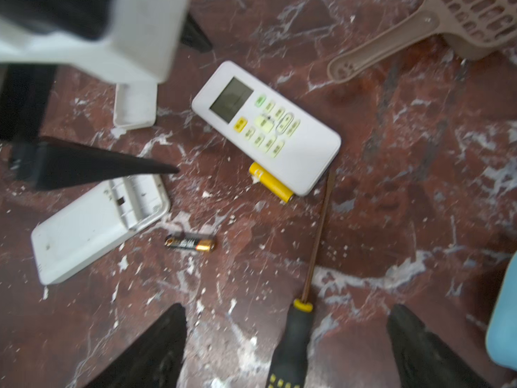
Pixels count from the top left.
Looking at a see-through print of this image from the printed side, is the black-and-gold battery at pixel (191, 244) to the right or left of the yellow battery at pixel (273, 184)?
Left.
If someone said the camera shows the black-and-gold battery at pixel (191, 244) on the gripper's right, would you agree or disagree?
Disagree.
